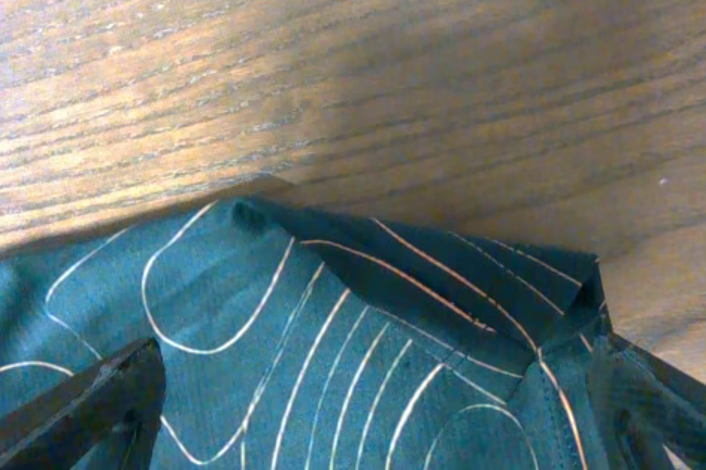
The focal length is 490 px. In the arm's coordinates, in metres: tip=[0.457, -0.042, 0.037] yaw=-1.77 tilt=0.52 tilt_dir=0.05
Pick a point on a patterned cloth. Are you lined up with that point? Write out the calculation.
Patterned cloth: at (378, 342)
Going straight down, the gripper lands at: (394, 332)
Offset right in the picture ~ -0.005 m
Offset up in the picture ~ -0.003 m
Picture right, in the arm's axes = (cos(yaw), sin(yaw)) = (cos(-1.77), sin(-1.77)) = (-0.198, -0.980)
Picture up, in the arm's axes = (-sin(yaw), cos(yaw)) = (0.980, -0.198)
Move = offset right * picture right + offset up * picture up = -0.005 * (-0.198, -0.980) + (-0.003) * (0.980, -0.198) = (-0.002, 0.005) m
Target = tip + move = (0.457, -0.042) + (-0.002, 0.005) = (0.455, -0.037) m
Distance to move = sqrt((-0.002)**2 + 0.005**2) = 0.005 m
Lined up (within 0.02 m)? 0.005 < 0.02, so yes
